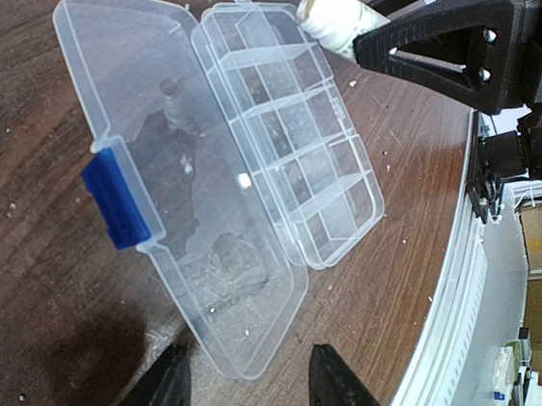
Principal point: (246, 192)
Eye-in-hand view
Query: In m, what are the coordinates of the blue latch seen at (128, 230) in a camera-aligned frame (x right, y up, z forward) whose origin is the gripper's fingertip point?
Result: (-0.029, 0.044, -0.020)
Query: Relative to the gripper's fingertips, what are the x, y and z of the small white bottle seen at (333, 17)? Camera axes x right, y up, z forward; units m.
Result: (0.037, 0.131, 0.034)
